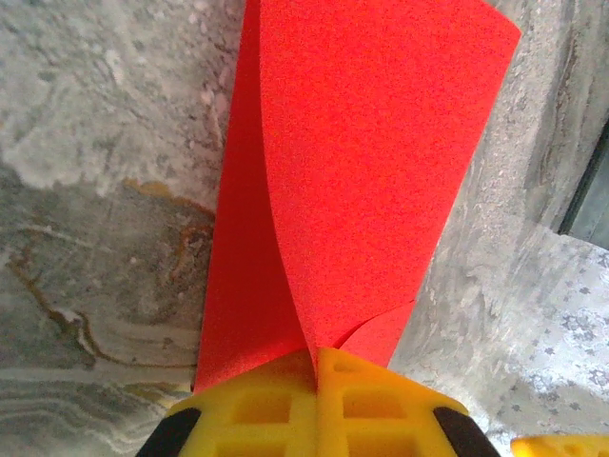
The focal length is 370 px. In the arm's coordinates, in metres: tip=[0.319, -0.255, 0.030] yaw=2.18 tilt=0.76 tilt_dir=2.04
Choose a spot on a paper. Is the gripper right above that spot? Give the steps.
Paper: pixel (362, 171)
Spot straight below the gripper: (285, 344)
Offset right in the image: about 0.026 m
Offset up in the image: about 0.041 m
Image right, in the arm's axes = (cos(yaw), sin(yaw)) = (cos(2.18), sin(2.18)) = (-0.572, 0.820)
Image up, in the arm's axes = (-sin(yaw), cos(yaw)) = (-0.820, -0.572)
Move = offset right * image right + offset up * image up = 0.026 * (-0.572, 0.820) + 0.041 * (-0.820, -0.572) = (-0.048, -0.002) m
Target = tip + move = (0.319, -0.255) + (-0.048, -0.002) = (0.271, -0.257) m
Length of the move = sqrt((-0.048)^2 + (-0.002)^2) = 0.048 m
Lined up (within 0.02 m)? 0.048 >= 0.02, so no
